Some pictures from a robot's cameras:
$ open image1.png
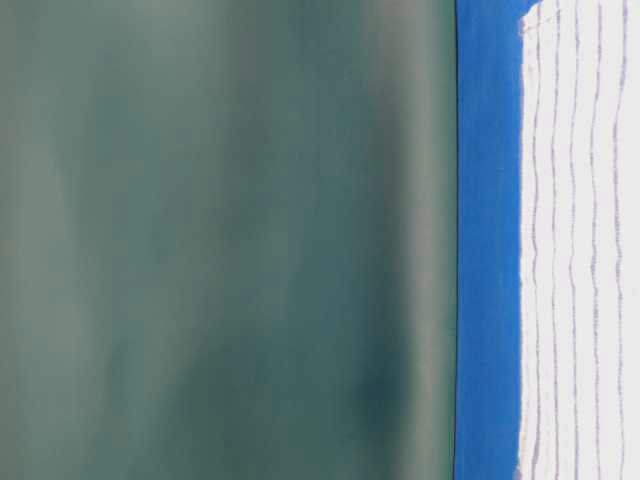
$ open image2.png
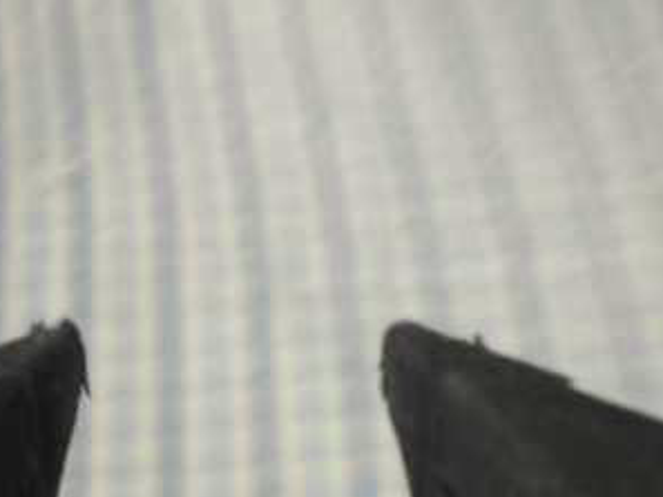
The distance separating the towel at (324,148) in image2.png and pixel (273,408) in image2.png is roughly 9.6 cm.
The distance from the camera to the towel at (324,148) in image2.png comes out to 46.3 cm.
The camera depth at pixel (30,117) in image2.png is 46.8 cm.
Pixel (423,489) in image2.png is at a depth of 14.0 cm.
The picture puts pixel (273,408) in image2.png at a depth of 40.8 cm.
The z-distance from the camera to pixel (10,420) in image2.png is 11.6 cm.
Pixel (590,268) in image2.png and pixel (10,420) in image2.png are 33.9 cm apart.
